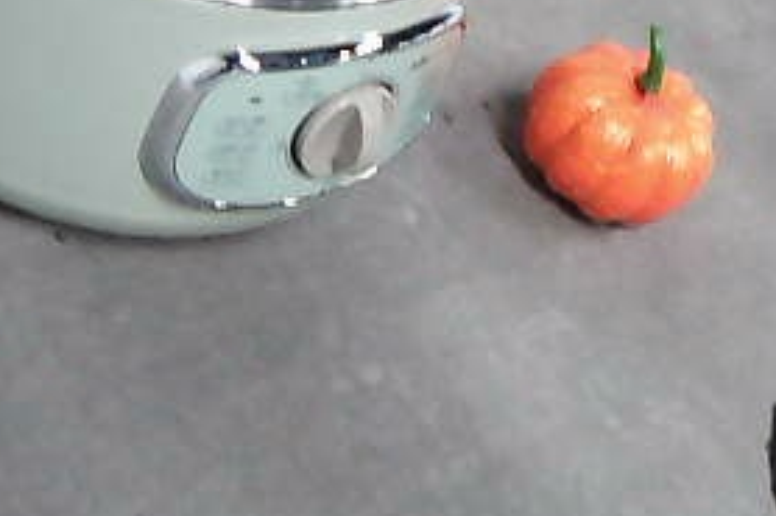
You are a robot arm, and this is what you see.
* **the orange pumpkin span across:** 3 inches
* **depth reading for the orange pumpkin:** 21 inches
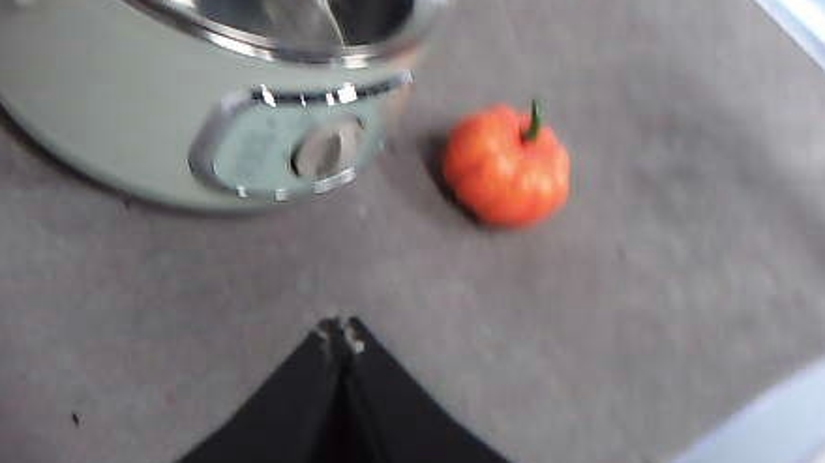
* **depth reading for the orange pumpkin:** 21 inches
